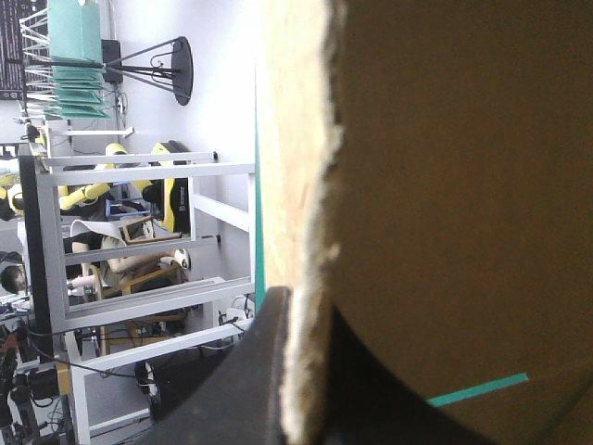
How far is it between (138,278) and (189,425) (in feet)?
10.843

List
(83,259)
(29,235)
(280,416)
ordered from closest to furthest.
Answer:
(280,416) → (29,235) → (83,259)

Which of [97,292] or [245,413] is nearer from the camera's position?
[245,413]

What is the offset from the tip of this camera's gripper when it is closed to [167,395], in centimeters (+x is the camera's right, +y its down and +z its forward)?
(-52.5, 78.8, 181.1)

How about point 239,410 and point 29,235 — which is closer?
point 239,410

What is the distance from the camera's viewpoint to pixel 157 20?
3555 mm

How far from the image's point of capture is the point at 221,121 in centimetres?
273.0

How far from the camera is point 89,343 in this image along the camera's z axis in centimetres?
286.8

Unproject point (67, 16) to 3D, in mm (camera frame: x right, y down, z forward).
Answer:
(-1486, -1212, 3055)

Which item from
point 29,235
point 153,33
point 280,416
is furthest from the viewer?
point 153,33

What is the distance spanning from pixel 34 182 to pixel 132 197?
88.73 inches

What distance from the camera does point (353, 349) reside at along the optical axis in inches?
3.35

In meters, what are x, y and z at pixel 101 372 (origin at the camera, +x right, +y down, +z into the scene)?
(-0.707, 0.640, 1.713)

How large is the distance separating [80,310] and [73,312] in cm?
5.2

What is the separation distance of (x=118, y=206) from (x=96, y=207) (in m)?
0.153

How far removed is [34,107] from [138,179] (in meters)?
2.015

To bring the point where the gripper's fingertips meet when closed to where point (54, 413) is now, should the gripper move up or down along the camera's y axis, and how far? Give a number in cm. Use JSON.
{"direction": "down", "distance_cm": 78.1}

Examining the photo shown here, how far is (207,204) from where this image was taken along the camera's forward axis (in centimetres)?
261.6

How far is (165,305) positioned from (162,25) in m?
2.397

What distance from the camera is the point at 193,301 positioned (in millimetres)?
1946

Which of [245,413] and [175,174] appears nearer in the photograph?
[245,413]

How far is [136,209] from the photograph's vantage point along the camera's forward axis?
12.069 ft

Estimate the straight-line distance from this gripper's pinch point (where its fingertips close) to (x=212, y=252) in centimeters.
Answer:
281.4

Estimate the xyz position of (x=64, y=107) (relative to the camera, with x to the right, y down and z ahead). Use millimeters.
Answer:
(-1602, -651, 3248)

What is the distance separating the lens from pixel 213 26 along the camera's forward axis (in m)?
2.736

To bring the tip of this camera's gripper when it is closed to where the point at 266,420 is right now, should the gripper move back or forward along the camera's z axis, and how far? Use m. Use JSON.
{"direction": "back", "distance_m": 0.057}

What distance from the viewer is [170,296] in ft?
6.345
